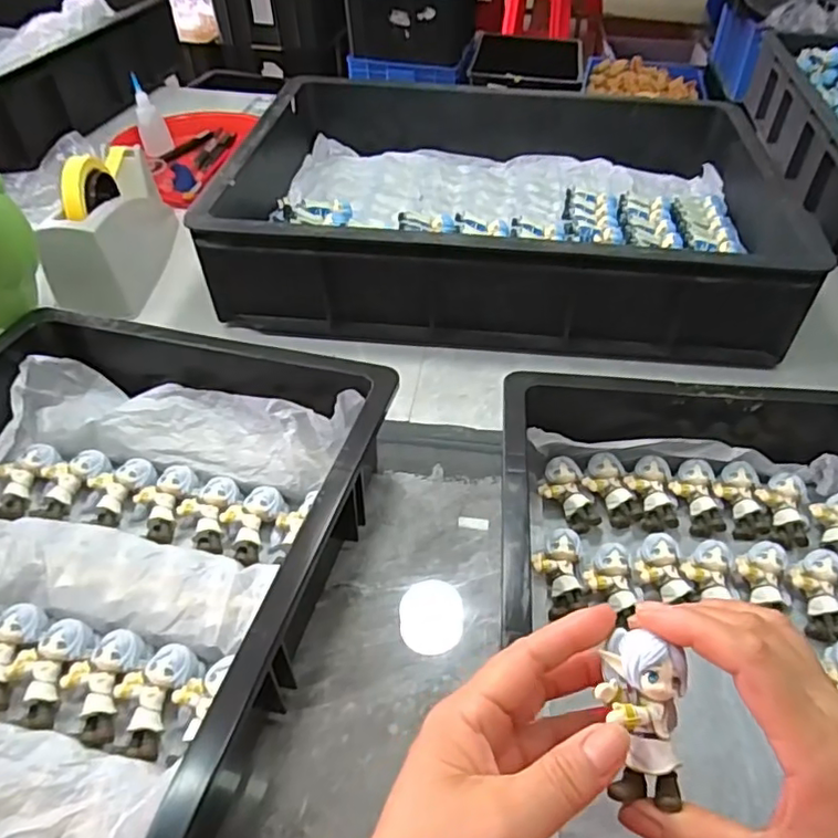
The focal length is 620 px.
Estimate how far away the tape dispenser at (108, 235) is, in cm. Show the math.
Edges: (110, 147), (110, 318)
Real size ~ 18.3 cm
Size in the image = 318 - 147 = 171 px
Distance = focal length * real size / size in the image = 620 * 18.3 / 171 = 66.4 cm
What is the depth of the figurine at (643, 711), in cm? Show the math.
Edges: (641, 628), (634, 802)
Real size ~ 6.7 cm
Size in the image = sqrt((641 - 634)**2 + (802 - 628)**2) = 174 px
Distance = focal length * real size / size in the image = 620 * 6.7 / 174 = 23.9 cm
